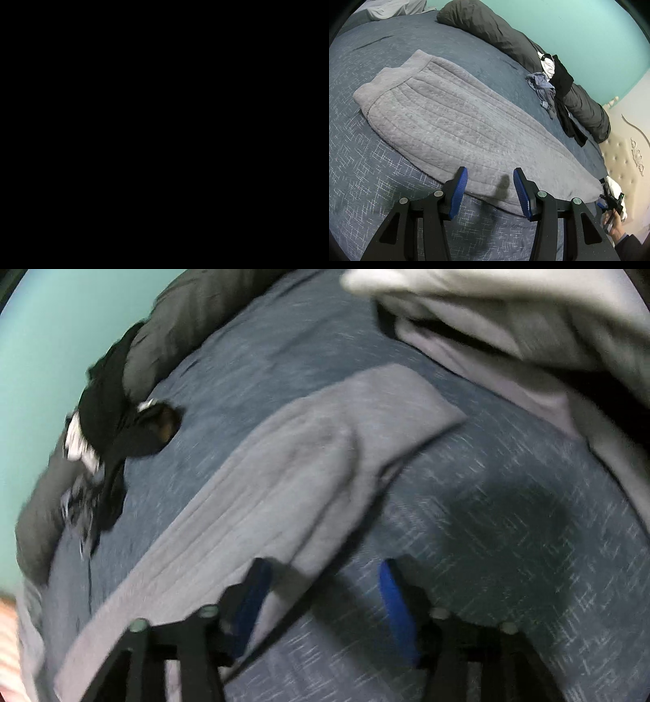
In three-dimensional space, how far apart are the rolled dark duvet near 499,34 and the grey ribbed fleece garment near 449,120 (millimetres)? 663 mm.
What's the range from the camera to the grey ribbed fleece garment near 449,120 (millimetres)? 151 mm.
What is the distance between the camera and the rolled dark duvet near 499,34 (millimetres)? 516 mm.
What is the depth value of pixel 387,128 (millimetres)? 97 mm.
